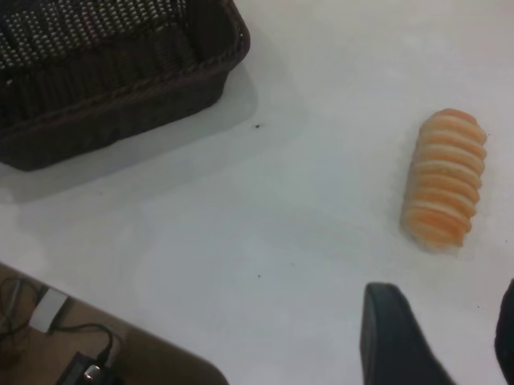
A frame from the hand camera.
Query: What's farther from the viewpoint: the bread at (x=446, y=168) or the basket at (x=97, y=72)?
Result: basket
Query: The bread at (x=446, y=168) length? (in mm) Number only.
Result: 140
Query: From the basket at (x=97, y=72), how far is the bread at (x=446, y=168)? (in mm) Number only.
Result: 378
